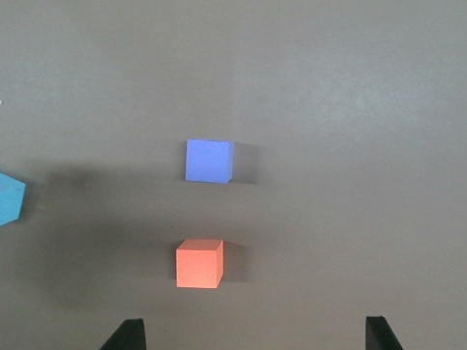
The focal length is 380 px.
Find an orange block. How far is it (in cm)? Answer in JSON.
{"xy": [197, 256], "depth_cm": 56.7}
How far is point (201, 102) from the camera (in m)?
0.588
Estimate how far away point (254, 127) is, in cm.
59.2
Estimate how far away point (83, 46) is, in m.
0.578
